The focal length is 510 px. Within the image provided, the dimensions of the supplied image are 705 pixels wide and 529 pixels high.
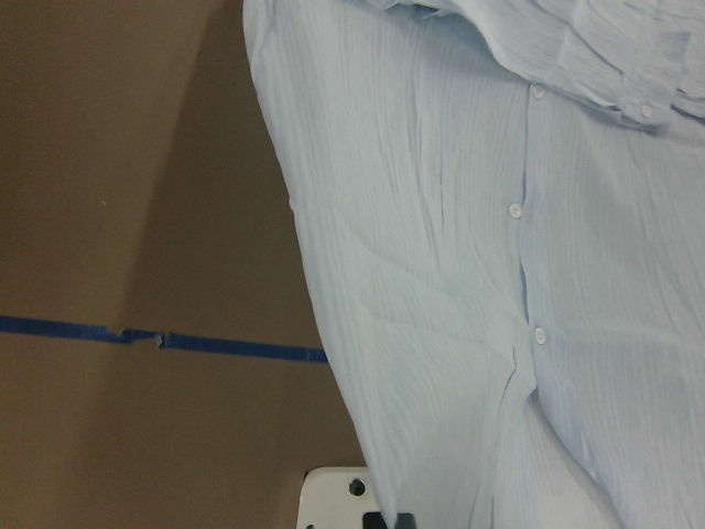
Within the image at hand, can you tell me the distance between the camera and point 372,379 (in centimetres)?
20.8

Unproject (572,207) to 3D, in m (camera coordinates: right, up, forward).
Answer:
(0.151, 0.041, 0.353)

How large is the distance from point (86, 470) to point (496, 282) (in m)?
0.279

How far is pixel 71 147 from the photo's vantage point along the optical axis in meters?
0.328

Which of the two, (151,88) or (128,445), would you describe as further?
(151,88)

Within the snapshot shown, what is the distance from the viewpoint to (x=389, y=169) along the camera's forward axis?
31.1 cm

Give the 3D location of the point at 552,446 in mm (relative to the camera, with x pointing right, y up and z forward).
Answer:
(123, -111, 317)

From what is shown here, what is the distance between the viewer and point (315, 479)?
335mm

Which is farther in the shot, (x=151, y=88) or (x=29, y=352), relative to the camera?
(x=151, y=88)

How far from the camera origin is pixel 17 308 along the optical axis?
31.2cm

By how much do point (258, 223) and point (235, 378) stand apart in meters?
0.108

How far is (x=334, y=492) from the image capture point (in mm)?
331

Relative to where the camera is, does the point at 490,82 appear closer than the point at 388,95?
No

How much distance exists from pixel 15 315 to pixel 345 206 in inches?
8.33

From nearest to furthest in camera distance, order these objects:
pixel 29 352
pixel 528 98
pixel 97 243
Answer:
pixel 29 352 → pixel 97 243 → pixel 528 98

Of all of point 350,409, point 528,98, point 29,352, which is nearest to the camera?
point 350,409

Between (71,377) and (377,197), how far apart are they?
0.710 feet

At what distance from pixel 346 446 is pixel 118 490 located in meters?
0.148

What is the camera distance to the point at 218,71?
0.361 meters

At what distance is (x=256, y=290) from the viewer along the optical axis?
0.362 metres

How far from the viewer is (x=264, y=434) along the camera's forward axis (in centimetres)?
34.4

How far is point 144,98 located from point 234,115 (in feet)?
0.194

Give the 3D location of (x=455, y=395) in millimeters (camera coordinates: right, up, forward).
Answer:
(54, -68, 272)
